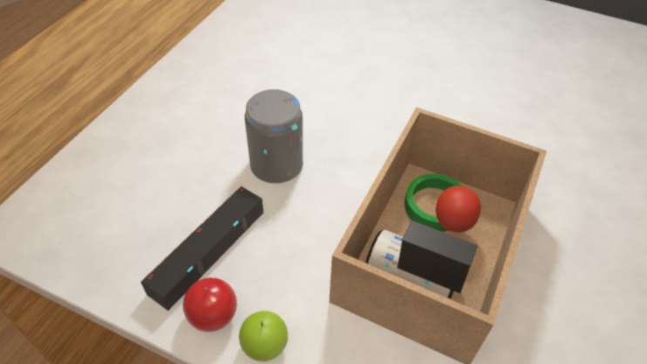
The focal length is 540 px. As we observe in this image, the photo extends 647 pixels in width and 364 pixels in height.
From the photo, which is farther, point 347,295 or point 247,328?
point 347,295

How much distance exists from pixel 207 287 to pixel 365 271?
20.2 cm

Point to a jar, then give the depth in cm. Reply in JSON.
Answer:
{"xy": [274, 136], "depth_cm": 79.5}

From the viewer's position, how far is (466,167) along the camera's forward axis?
86.1 centimetres

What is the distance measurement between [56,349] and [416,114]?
0.86m

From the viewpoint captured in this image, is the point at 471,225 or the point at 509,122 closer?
the point at 471,225

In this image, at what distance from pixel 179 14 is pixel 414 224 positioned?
0.70 m

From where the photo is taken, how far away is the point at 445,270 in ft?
2.17

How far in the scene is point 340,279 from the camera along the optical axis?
2.261ft

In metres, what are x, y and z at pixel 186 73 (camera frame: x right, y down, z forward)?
(-0.266, -0.210, 1.057)

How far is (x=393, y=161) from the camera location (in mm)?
765

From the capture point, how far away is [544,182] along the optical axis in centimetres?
89.8

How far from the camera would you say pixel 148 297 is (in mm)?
748

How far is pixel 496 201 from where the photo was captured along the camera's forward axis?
86.6cm

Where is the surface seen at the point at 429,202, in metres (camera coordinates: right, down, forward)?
(0.169, 0.033, 0.862)

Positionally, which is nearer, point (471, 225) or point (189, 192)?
point (471, 225)

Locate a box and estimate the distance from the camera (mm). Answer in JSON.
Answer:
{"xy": [435, 256], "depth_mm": 652}

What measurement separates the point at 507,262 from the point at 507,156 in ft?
0.69

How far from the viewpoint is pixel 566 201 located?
34.37 inches
